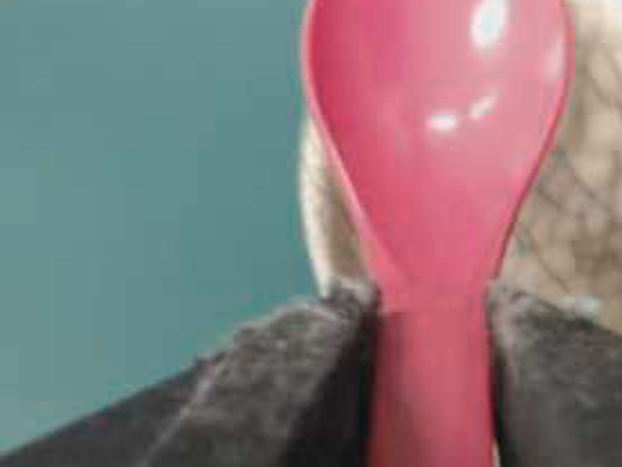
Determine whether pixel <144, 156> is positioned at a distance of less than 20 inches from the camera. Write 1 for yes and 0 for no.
1
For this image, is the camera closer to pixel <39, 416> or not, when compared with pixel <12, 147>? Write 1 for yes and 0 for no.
1
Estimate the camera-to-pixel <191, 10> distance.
About 10.9 inches
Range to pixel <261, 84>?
About 10.4 inches
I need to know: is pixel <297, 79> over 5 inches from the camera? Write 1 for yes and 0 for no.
1
